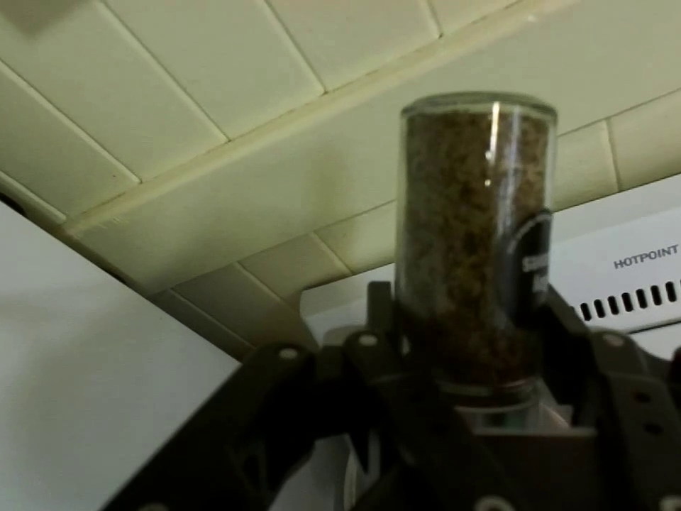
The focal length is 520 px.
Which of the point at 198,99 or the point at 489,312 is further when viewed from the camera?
the point at 198,99

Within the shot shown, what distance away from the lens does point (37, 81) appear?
0.35 m

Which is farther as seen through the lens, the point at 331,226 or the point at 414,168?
the point at 331,226

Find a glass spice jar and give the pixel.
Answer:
(471,213)

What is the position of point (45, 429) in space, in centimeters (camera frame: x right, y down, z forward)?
(-17.4, 10.3, 31.5)

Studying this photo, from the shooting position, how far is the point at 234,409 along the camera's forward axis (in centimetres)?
10.0

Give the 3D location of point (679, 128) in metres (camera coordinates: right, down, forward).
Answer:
(0.252, -0.095, 0.378)

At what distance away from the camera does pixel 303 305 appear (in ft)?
1.65

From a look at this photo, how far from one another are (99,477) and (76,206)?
21.5cm

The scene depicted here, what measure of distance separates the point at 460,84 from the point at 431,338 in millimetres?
245

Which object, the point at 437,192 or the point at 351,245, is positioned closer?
the point at 437,192

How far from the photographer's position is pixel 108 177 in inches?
16.14

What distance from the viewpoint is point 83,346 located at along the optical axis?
1.166 feet

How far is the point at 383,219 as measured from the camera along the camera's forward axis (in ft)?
1.46

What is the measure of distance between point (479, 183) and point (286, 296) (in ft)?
1.36

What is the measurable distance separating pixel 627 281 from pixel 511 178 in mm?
340

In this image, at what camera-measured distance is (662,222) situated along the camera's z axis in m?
0.38

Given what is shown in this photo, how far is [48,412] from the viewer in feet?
1.05
